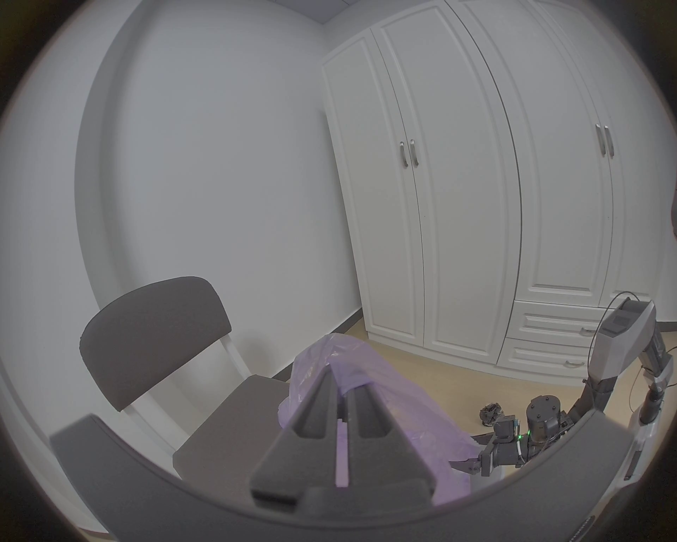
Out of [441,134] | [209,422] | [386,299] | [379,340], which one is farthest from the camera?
[379,340]

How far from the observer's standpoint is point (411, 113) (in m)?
0.551

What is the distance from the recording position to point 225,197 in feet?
2.252

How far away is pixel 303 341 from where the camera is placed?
105.8 cm

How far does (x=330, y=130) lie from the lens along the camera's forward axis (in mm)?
818

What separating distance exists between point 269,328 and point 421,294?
78.5 cm

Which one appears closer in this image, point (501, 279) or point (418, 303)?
point (501, 279)

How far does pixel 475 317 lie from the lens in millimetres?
681

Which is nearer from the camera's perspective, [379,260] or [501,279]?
[501,279]

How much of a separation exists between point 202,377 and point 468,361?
129.4 centimetres

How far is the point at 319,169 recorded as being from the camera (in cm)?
105.3

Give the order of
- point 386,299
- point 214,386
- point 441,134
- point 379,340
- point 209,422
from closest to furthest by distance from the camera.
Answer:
point 209,422 < point 441,134 < point 214,386 < point 386,299 < point 379,340

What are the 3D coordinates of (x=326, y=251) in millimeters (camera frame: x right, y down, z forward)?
(-70, -138, 1151)

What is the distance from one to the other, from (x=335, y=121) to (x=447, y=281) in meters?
0.962

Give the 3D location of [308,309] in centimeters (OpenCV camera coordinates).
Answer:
(-17.2, 22.3, 107.8)

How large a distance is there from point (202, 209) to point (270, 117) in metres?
0.625

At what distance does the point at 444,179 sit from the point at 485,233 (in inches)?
10.08

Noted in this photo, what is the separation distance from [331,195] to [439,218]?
0.724m

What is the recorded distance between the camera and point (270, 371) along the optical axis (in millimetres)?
899

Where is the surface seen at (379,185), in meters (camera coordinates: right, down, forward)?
(0.194, -0.404, 0.780)

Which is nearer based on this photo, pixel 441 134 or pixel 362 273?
pixel 441 134

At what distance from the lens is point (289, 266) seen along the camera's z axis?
0.963 meters

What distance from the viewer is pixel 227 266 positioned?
72.4 cm
